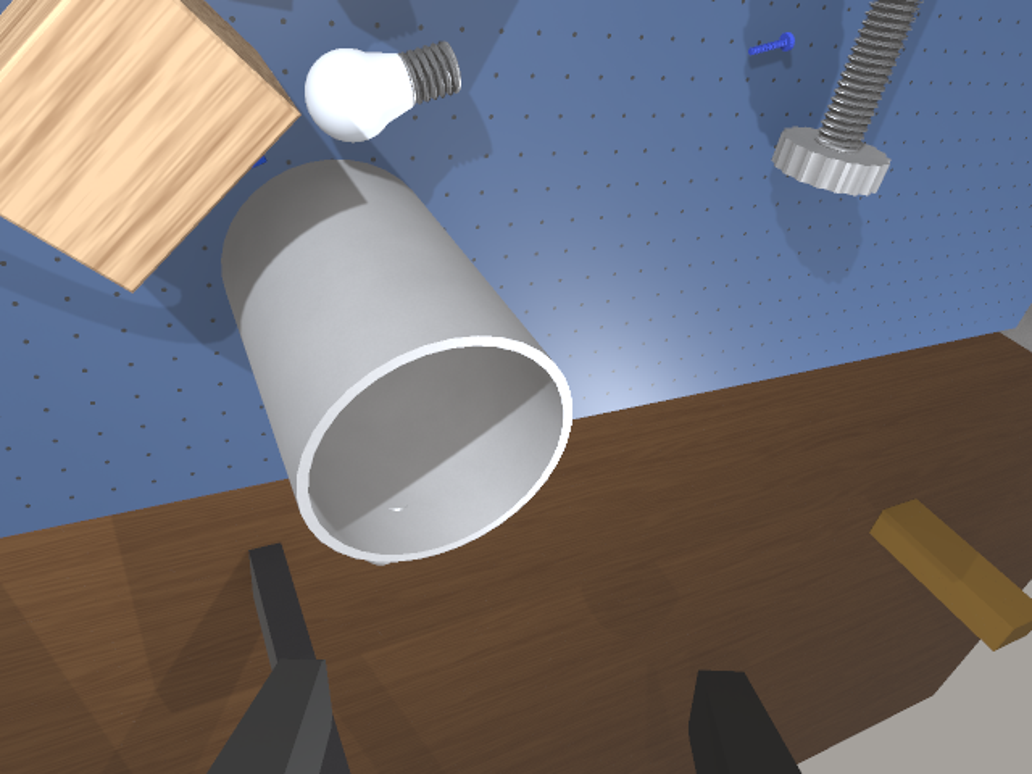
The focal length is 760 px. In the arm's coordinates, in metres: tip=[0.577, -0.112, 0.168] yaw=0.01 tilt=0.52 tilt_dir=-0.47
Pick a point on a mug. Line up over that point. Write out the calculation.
Mug: at (362, 312)
Where the gripper would land: (272, 209)
Gap right in the image ≈ 0.007 m
Gap up in the image ≈ 0.011 m (measured in the arm's xy plane; from this camera angle, the point appears below the landing spot)
Image right, in the arm's axes = (cos(yaw), sin(yaw)) = (cos(0.01), sin(0.01)) = (1.000, 0.010)
Image up, in the arm's axes = (-sin(yaw), cos(yaw)) = (-0.010, 1.000)
Move = gap right · image right + gap up · image up = 0.007 · (1.000, 0.010) + 0.011 · (-0.010, 1.000) = (0.007, 0.011) m
Goal = tip + move = (0.577, -0.112) + (0.007, 0.011) = (0.584, -0.101) m
Distance to move = √(0.007² + 0.011²) = 0.013 m
Lined up already (within 0.02 m)? 0.013 < 0.02, so yes
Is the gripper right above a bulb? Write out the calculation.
Bulb: at (376, 87)
Where the gripper would land: (272, 209)
Gap right in the image ≈ 0.035 m
Gap up in the image ≈ 0.044 m
Image right, in the arm's axes = (cos(yaw), sin(yaw)) = (cos(0.01), sin(0.01)) = (1.000, 0.010)
Image up, in the arm's axes = (-sin(yaw), cos(yaw)) = (-0.010, 1.000)
Move = gap right · image right + gap up · image up = 0.035 · (1.000, 0.010) + 0.044 · (-0.010, 1.000) = (0.035, 0.044) m
Goal = tip + move = (0.577, -0.112) + (0.035, 0.044) = (0.612, -0.068) m
Distance to move = √(0.035² + 0.044²) = 0.056 m
Lined up (within 0.02 m)? 0.056 ≥ 0.02, so no
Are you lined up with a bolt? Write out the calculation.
Bolt: at (782, 42)
Where the gripper would land: (272, 209)
Gap right in the image ≈ 0.214 m
Gap up in the image ≈ 0.033 m
Image right, in the arm's axes = (cos(yaw), sin(yaw)) = (cos(0.01), sin(0.01)) = (1.000, 0.010)
Image up, in the arm's axes = (-sin(yaw), cos(yaw)) = (-0.010, 1.000)
Move = gap right · image right + gap up · image up = 0.214 · (1.000, 0.010) + 0.033 · (-0.010, 1.000) = (0.214, 0.035) m
Goal = tip + move = (0.577, -0.112) + (0.214, 0.035) = (0.791, -0.077) m
Distance to move = √(0.214² + 0.035²) = 0.217 m
Lined up (within 0.02 m)? 0.217 ≥ 0.02, so no
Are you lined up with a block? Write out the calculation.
Block: at (128, 124)
Where the gripper would land: (272, 209)
Gap right in the image ≈ -0.034 m
Gap up in the image ≈ 0.054 m
Image right, in the arm's axes = (cos(yaw), sin(yaw)) = (cos(0.01), sin(0.01)) = (1.000, 0.010)
Image up, in the arm's axes = (-sin(yaw), cos(yaw)) = (-0.010, 1.000)
Move = gap right · image right + gap up · image up = -0.034 · (1.000, 0.010) + 0.054 · (-0.010, 1.000) = (-0.035, 0.054) m
Goal = tip + move = (0.577, -0.112) + (-0.035, 0.054) = (0.542, -0.058) m
Distance to move = √((-0.035)² + 0.054²) = 0.064 m
Lined up (within 0.02 m)? 0.064 ≥ 0.02, so no
